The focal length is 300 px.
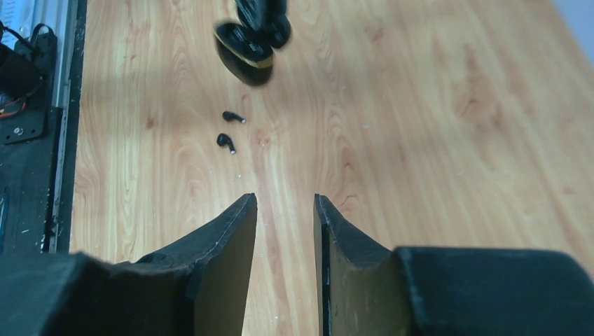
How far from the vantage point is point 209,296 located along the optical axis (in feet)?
0.23

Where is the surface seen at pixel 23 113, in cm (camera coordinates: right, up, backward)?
(-41.6, 8.1, -45.9)

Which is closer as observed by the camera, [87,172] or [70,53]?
[87,172]

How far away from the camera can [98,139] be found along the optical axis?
436mm

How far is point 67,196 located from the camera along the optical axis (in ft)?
1.37

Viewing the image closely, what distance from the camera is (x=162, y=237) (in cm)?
37.7

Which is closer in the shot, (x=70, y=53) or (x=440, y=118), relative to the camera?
(x=440, y=118)

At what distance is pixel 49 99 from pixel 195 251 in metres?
0.54

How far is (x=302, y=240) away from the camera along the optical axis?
355 mm

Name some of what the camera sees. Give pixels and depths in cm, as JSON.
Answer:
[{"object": "held case", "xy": [246, 47], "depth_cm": 19.8}, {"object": "earbuds", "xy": [223, 140], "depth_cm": 40.3}]

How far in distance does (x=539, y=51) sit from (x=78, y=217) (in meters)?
0.65

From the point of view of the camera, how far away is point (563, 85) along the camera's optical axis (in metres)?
0.38

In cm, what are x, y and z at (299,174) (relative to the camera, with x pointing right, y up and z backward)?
(0.6, -1.0, -38.2)

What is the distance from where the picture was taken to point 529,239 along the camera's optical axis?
325mm

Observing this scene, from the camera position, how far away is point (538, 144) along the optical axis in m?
0.36

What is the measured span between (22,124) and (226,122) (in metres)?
0.32

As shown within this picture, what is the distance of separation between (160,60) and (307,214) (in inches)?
13.33

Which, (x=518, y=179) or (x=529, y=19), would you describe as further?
(x=529, y=19)
